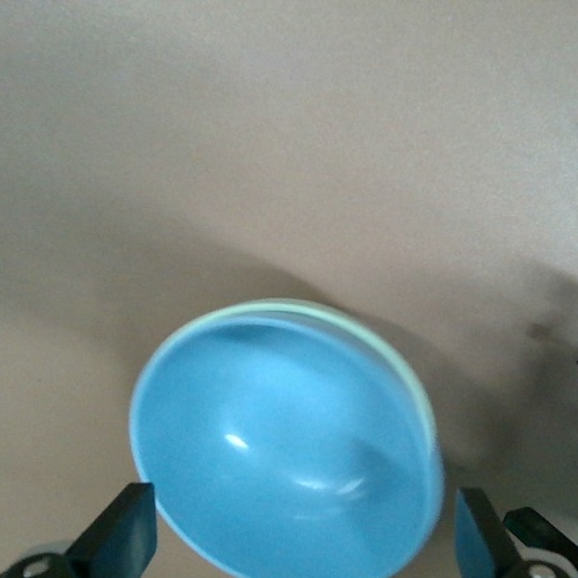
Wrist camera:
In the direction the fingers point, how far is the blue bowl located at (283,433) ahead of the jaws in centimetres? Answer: ~10.2cm
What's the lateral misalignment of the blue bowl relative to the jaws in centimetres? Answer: left by 1.9cm
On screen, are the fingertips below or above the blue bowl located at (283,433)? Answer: below
